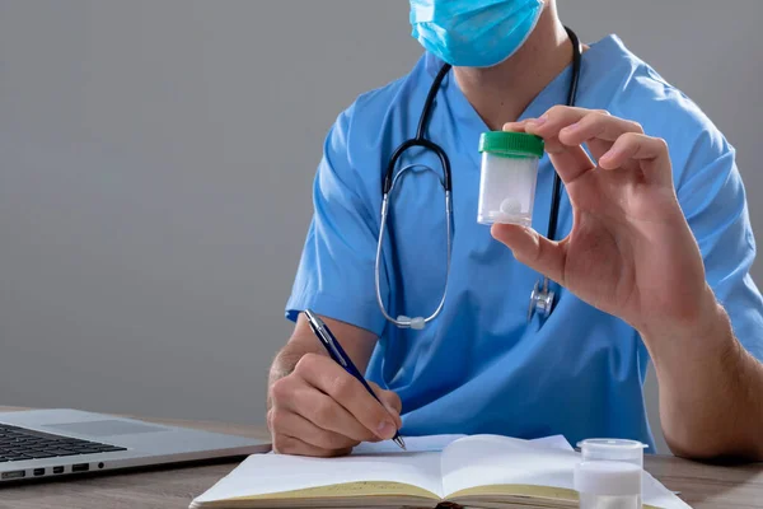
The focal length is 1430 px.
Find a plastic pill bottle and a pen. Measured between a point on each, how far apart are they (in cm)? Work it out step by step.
Plastic pill bottle: pixel (508, 177), depth ≈ 108.5 cm
Pen: pixel (342, 359), depth ≈ 110.6 cm
Gap in the image plane ≈ 18.8 cm
Depth gap = 110.6 - 108.5 = 2.1 cm
Total distance = √(gap in the image plane² + depth gap²) = √(18.8² + 2.1²) = 18.9 cm
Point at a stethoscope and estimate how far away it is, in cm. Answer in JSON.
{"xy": [421, 141], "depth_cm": 140.4}
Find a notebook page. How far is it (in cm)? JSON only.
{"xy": [324, 472], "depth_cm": 100.3}
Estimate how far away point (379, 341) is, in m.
1.44
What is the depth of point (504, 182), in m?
1.09
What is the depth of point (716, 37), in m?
1.89
